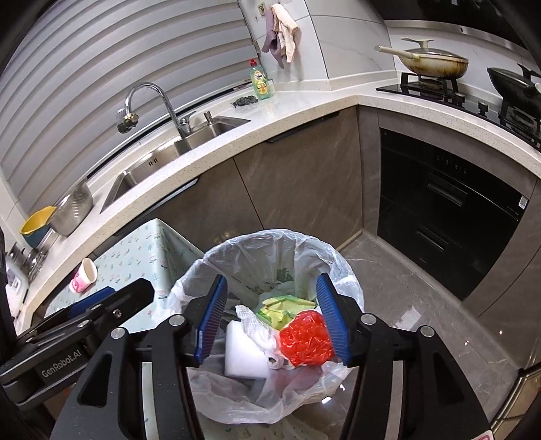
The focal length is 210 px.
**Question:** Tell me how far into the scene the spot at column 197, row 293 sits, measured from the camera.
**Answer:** Estimated at 11.3 in.

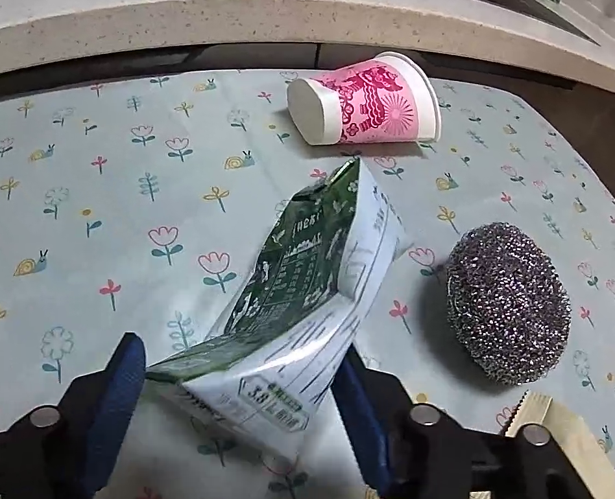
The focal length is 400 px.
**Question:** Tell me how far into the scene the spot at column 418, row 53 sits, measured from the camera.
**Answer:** Estimated at 13.6 in.

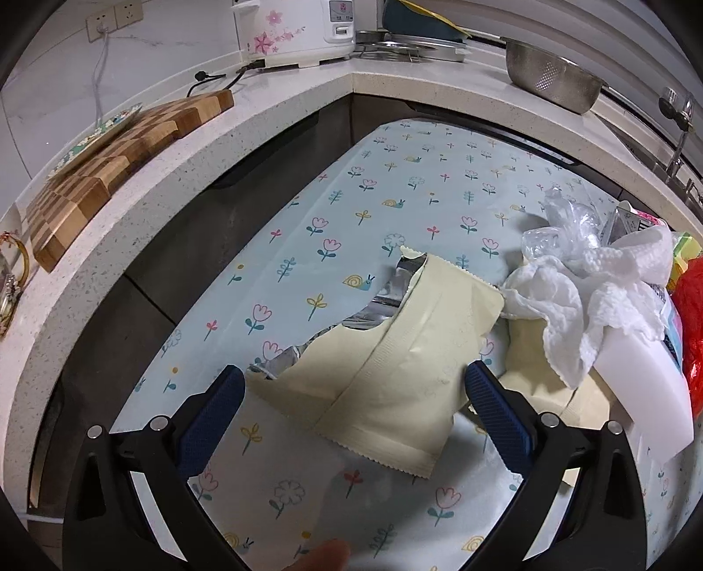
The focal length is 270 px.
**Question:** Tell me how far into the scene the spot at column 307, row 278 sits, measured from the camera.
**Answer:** Estimated at 7.7 in.

